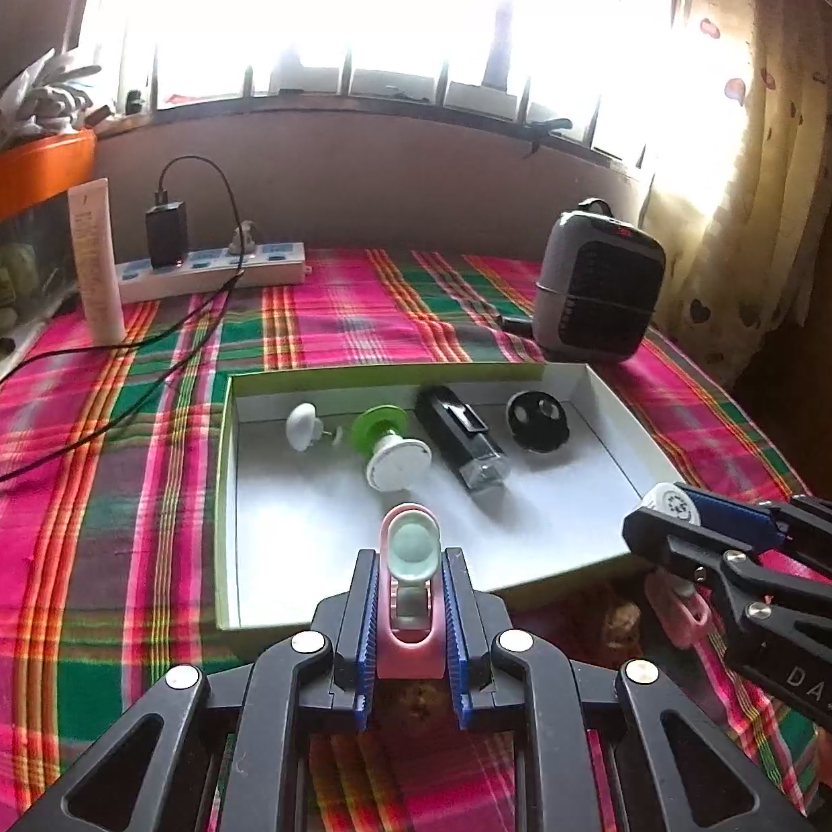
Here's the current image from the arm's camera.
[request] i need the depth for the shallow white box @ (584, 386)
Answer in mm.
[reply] 281 mm
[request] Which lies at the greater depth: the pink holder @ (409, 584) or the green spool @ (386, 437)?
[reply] the green spool
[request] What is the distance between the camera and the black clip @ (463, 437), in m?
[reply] 0.222 m
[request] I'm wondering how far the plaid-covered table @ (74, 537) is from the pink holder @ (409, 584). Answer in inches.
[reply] 7.3 in
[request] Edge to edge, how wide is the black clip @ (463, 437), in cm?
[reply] 2.9 cm
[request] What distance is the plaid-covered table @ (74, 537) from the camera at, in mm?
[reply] 162 mm
